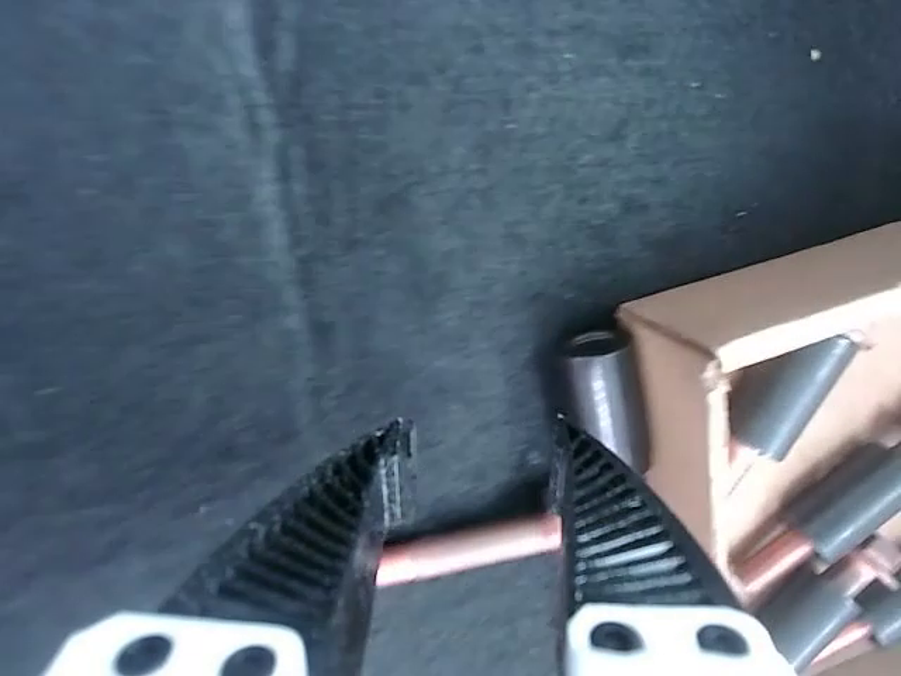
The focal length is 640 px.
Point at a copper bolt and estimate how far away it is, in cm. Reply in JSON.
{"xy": [472, 547], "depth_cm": 18.4}
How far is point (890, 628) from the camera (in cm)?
23.1
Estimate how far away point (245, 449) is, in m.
0.16
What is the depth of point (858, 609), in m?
0.23
